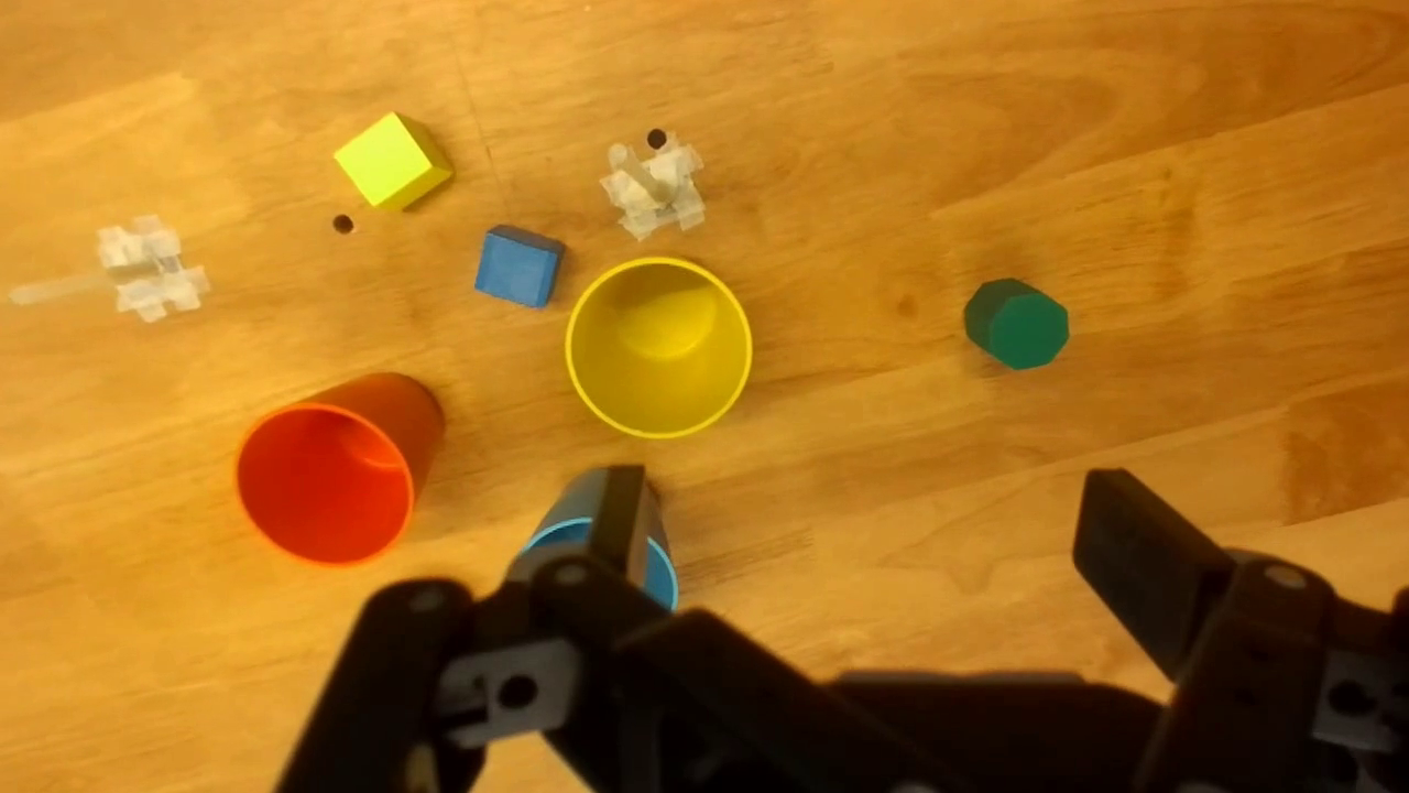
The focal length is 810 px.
Q: Please state which is bigger in real life, the small blue block seen at (521, 257) or the orange cup seen at (339, 449).
A: The orange cup
Q: To bring the orange cup seen at (339, 449) to the yellow cup seen at (657, 326), should the robot move it toward the left or the right side of the image?
A: Right
Q: Across the image, toward the yellow block seen at (393, 163), which way does the yellow cup seen at (657, 326) need to go? Left or right?
A: Left
Q: In this photo, which way must the yellow block seen at (393, 163) travel vertically to reach the yellow cup seen at (657, 326): up or down?
A: Down
Q: Judging by the image, which way, down or up, should the yellow block seen at (393, 163) go to reach the orange cup seen at (339, 449)?
A: Down
